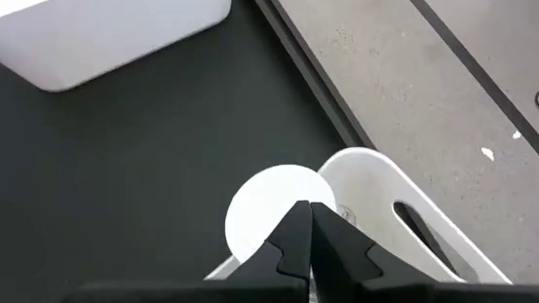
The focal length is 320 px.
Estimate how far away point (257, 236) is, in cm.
11.4
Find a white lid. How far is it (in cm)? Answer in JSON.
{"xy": [288, 183], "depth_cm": 12.3}
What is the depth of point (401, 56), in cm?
136.7
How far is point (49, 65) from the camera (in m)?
0.220
